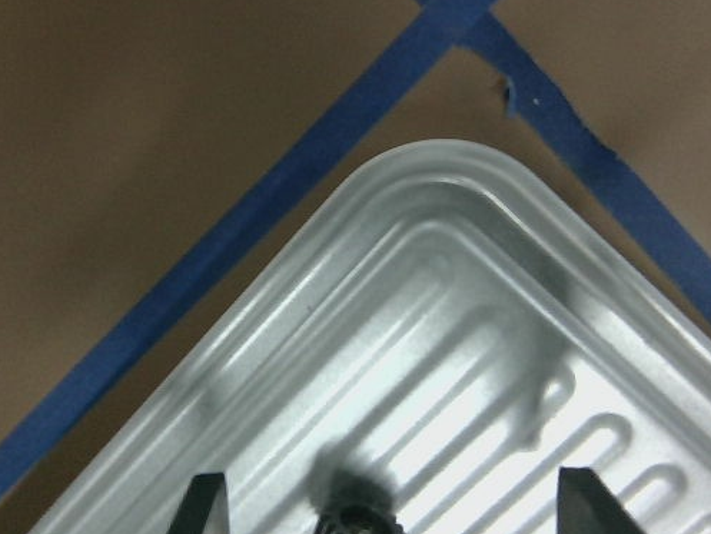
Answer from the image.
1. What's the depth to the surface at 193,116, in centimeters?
about 14.7 cm
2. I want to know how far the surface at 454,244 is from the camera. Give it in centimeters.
about 15.2 cm
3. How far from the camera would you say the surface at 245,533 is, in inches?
about 6.7 in
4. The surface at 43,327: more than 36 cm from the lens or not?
no
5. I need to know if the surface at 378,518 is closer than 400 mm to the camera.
yes
